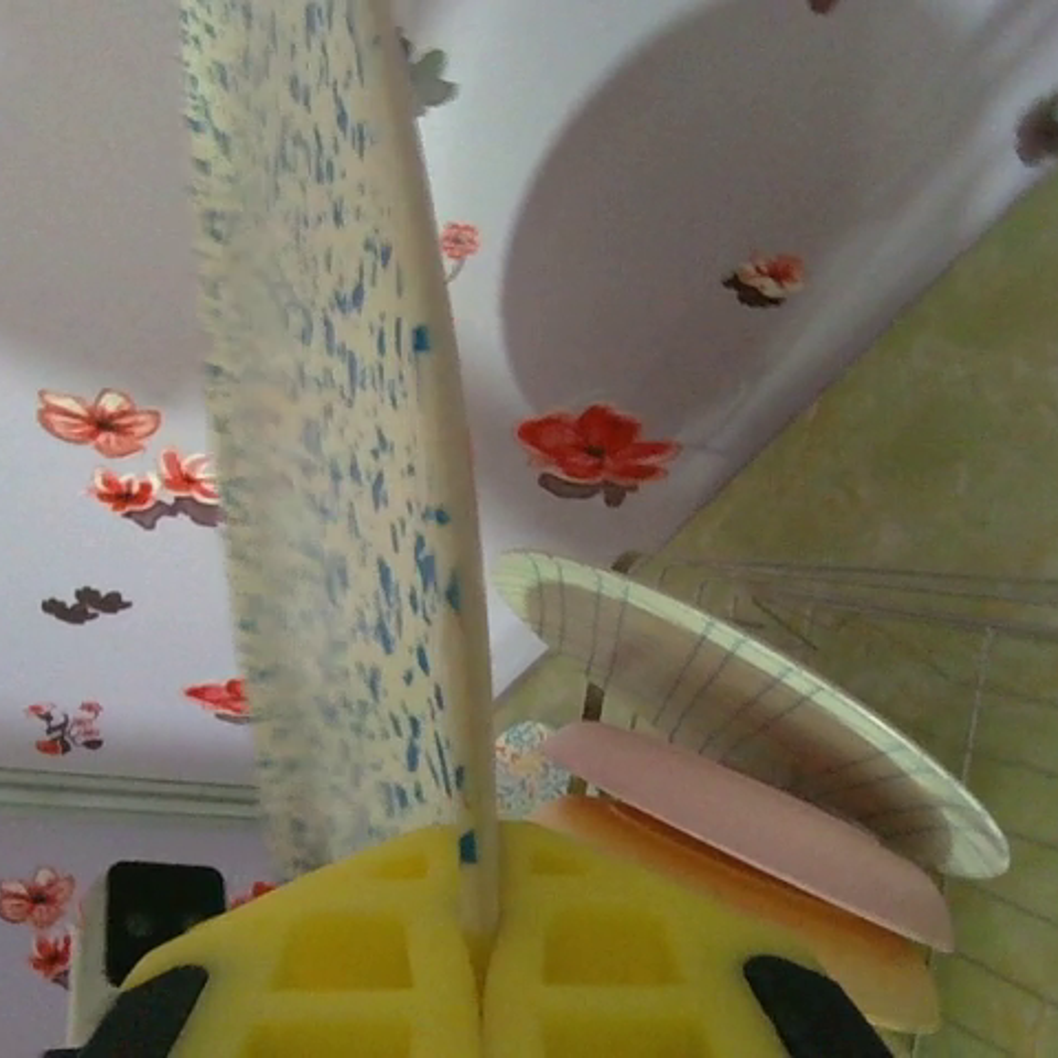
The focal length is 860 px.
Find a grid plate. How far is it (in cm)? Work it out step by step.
Pixel: (739, 706)
Endpoints: (499, 591), (997, 827)
Span in pixels = sqrt((997 - 499)^2 + (827 - 591)^2) = 551 px
Physical span: about 24.4 cm
Depth = focal length * physical span / span in pixels = 860 * 24.4 / 551 = 38.1 cm
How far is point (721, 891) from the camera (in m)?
0.331
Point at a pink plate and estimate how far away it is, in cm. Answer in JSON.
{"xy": [739, 827], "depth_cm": 32.5}
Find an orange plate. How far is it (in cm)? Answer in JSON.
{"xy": [838, 948], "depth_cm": 32.3}
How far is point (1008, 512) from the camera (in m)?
0.427
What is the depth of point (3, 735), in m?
0.815
